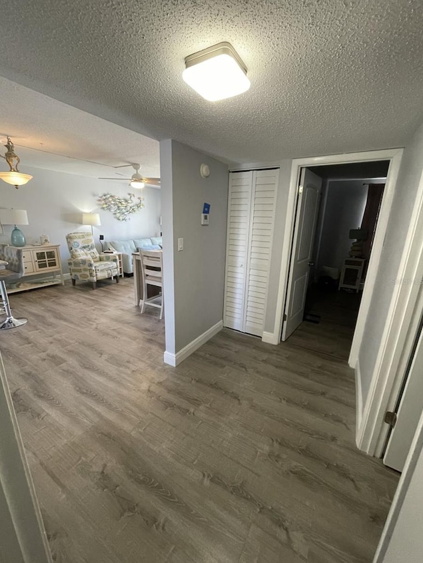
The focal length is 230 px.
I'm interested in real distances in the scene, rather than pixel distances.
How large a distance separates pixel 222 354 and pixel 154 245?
484 cm

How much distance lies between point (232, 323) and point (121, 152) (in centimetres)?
285

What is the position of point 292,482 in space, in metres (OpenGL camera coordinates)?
(0.47, -1.18, -1.35)

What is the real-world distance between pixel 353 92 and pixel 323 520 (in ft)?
7.14

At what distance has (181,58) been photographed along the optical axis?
93cm

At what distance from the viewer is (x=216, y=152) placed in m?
2.20

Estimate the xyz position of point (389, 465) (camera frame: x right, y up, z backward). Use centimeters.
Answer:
(112, -115, -144)

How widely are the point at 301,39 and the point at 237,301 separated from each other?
2.51 metres

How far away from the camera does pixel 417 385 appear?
50.8 inches

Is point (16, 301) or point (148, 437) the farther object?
point (16, 301)

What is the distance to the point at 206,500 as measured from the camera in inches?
49.3

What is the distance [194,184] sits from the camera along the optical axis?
2.19 metres

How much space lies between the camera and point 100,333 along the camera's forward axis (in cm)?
295

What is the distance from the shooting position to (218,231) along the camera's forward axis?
9.06 ft

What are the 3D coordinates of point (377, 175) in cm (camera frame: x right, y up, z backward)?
(267, 171, -370)

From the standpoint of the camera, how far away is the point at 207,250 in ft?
8.51

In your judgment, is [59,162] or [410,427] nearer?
[410,427]

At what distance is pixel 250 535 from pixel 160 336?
6.80ft

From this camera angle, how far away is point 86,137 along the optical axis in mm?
2633

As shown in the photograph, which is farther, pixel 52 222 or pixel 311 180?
pixel 52 222

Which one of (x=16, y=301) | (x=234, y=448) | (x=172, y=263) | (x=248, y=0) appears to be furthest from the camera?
(x=16, y=301)

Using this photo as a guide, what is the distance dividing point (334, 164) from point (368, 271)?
3.62ft

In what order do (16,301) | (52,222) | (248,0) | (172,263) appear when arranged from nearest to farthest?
(248,0) < (172,263) < (16,301) < (52,222)
